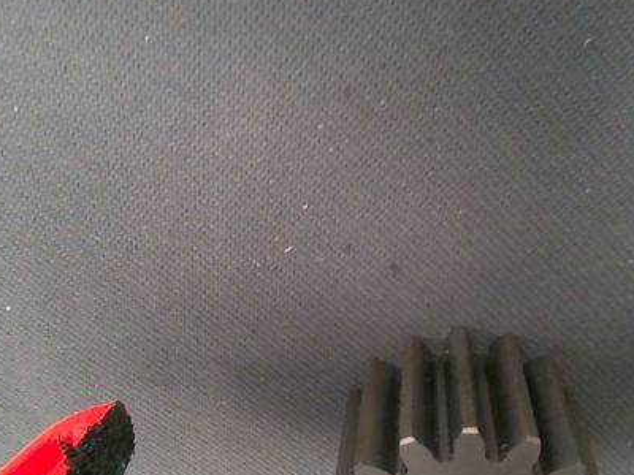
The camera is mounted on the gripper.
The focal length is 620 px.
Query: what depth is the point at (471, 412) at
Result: 83 mm
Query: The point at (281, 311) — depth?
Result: 102 mm
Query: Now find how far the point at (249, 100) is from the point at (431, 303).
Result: 41 mm
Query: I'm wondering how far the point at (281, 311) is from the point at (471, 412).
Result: 35 mm
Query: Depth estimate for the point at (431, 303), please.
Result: 98 mm
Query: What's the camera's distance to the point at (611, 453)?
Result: 107 mm
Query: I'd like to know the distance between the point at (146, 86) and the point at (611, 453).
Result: 100 mm
